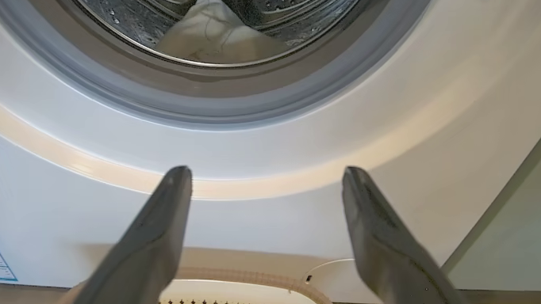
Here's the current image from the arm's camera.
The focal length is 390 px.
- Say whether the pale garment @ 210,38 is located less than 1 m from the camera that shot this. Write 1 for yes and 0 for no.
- 1
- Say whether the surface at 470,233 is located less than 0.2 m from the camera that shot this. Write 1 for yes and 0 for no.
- 0
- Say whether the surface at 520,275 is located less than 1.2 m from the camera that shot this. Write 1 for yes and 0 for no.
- 1
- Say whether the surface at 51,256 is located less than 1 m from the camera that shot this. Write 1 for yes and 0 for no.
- 1
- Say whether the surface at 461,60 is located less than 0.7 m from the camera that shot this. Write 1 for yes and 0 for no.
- 1
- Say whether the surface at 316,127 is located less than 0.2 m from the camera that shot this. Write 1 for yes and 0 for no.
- 0
